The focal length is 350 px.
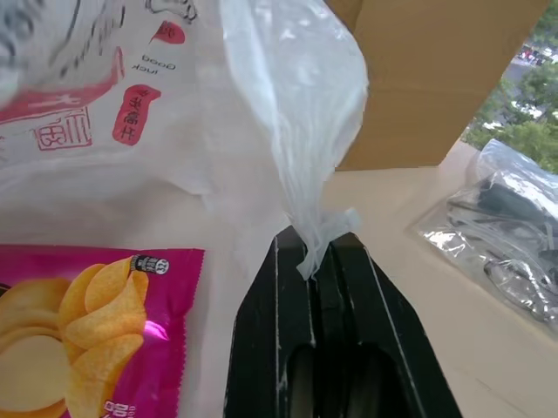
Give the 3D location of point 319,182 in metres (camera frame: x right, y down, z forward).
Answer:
(0.010, -0.006, 0.076)

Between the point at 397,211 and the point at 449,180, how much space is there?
3.89 inches

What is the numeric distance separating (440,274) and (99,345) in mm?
249

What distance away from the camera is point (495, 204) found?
316 mm

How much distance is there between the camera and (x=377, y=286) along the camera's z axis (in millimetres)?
64

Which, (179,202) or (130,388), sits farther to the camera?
(179,202)

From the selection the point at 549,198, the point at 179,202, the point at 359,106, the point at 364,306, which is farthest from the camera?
the point at 549,198

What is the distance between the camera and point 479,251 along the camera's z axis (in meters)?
0.28

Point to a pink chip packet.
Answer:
(82, 326)

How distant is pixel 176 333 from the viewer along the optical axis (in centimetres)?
16.1

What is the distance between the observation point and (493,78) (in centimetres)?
33.0

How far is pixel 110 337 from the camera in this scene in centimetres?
15.2

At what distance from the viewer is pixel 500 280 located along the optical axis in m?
0.27

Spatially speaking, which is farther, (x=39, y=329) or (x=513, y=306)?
(x=513, y=306)

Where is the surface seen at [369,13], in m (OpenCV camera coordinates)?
(0.070, -0.144, 0.251)

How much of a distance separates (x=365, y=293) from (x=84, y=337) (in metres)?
0.14

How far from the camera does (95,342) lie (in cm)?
15.1

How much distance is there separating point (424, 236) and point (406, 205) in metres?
0.05
